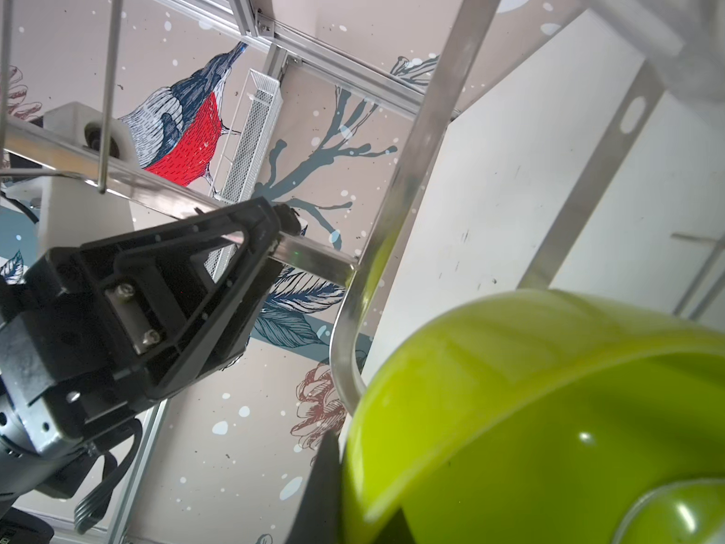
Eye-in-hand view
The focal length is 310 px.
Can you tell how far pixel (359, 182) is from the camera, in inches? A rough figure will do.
The camera is 26 in from pixel (359, 182).
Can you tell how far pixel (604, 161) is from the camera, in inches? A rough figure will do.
The camera is 9 in from pixel (604, 161).
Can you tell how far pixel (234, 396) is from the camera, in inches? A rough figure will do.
The camera is 26 in from pixel (234, 396).
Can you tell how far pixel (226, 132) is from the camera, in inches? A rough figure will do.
The camera is 24 in from pixel (226, 132).
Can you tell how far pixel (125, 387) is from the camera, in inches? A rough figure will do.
The camera is 5 in from pixel (125, 387).
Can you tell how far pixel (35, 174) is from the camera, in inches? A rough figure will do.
The camera is 5 in from pixel (35, 174).
